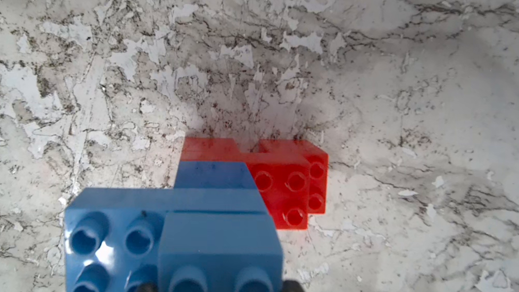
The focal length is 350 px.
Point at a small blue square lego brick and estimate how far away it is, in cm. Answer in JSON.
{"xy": [212, 175], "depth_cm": 14.1}
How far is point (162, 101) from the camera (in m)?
0.218
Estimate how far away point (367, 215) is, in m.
0.230
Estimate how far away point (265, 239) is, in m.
0.090
